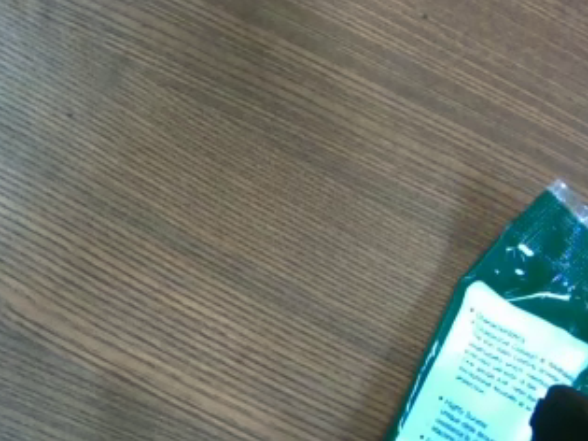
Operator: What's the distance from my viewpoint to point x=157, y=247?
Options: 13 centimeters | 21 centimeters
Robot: 21 centimeters
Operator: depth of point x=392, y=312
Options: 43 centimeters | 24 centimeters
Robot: 24 centimeters
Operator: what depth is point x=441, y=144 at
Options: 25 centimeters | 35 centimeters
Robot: 25 centimeters
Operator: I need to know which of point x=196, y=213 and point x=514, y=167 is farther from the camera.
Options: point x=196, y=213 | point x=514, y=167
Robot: point x=514, y=167
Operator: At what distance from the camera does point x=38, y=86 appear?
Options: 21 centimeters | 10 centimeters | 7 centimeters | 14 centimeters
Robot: 21 centimeters
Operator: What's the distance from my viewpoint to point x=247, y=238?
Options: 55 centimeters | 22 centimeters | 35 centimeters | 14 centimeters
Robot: 22 centimeters
